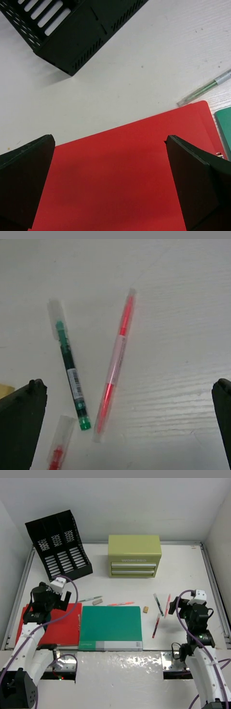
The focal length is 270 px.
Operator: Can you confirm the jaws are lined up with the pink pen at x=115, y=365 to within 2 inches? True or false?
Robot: False.
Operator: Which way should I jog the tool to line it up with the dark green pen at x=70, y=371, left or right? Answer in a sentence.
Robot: The answer is left.
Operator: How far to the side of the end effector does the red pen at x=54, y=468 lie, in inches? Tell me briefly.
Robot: About 2.6 inches left.
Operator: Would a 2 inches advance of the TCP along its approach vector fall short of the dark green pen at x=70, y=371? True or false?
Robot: True.
